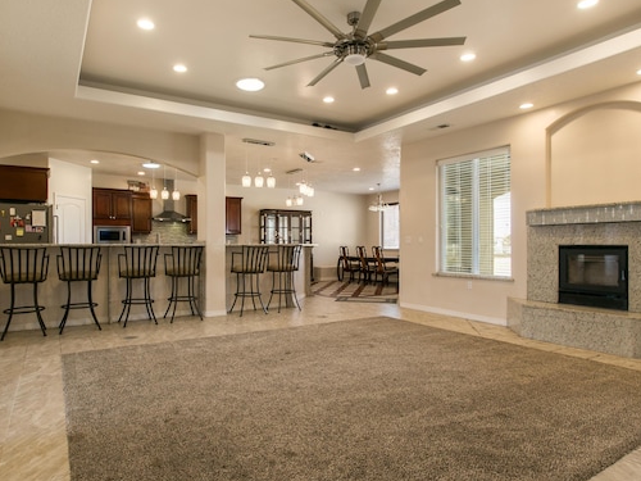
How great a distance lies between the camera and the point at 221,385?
2.87 metres

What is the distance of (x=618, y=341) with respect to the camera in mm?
4079

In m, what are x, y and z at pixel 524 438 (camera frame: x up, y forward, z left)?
(-1.04, 2.20, -1.07)

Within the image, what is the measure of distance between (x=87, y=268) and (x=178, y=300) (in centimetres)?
126

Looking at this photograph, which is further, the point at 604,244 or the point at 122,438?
the point at 604,244

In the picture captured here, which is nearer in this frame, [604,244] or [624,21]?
[624,21]

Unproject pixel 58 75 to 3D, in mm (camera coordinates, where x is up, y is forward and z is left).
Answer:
(1560, 3619, 2477)

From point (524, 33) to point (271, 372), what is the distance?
12.4ft

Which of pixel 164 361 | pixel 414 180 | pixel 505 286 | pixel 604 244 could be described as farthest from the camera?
pixel 414 180

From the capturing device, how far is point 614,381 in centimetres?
322

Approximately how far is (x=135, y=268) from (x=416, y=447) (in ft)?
14.5

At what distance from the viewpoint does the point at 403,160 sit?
6.91 m

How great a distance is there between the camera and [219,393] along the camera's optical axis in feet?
8.91

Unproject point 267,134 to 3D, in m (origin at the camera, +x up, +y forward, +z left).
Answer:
(1.57, 5.90, 0.80)

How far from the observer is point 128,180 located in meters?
9.03

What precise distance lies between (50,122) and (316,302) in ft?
16.0

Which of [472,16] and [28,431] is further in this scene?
[472,16]

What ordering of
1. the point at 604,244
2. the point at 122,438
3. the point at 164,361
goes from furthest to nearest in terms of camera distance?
the point at 604,244 → the point at 164,361 → the point at 122,438

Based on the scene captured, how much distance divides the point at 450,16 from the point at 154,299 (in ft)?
15.7

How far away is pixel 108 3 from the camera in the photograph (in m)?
3.04

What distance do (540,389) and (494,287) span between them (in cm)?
279

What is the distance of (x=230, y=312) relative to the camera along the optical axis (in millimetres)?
5946

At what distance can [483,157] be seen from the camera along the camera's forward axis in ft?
19.2
